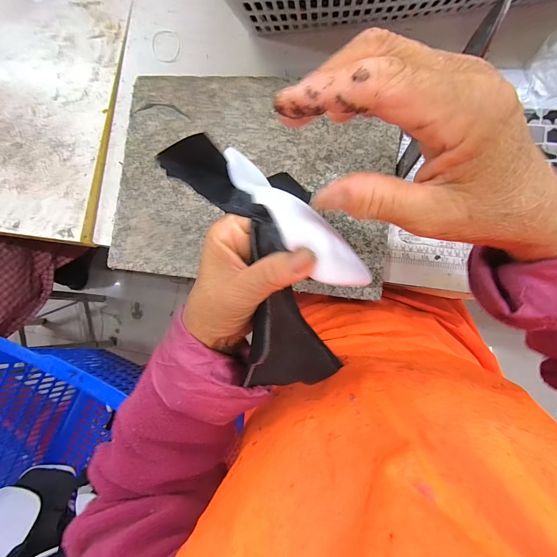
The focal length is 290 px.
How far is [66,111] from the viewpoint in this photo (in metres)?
0.476

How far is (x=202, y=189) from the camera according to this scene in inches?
7.27

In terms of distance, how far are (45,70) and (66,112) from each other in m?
0.095

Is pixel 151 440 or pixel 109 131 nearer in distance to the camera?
pixel 151 440

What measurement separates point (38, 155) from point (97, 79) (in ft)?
0.523

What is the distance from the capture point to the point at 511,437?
15.1 centimetres

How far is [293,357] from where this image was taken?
236 mm

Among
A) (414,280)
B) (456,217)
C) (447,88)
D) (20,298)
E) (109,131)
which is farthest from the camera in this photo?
(20,298)

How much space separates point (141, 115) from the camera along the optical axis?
435mm

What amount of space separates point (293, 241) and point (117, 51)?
0.552 metres

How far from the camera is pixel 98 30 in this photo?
0.487 m

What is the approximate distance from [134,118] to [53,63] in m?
0.212

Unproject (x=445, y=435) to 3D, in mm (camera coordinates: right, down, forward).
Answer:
(93, 88, 160)

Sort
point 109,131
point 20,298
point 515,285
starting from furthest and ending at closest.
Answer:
point 20,298, point 109,131, point 515,285

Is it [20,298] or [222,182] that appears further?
[20,298]

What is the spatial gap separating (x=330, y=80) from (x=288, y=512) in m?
0.205

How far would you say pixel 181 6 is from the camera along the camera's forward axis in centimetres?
46.1

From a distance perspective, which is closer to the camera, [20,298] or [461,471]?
[461,471]

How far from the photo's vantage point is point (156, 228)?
416 mm

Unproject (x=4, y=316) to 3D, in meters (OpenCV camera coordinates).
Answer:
(-0.616, 0.085, 0.647)

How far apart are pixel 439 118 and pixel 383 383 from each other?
0.158 meters

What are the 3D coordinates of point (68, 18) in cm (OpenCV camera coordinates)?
(-36.2, -44.9, 49.7)

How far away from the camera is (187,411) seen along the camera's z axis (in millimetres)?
214
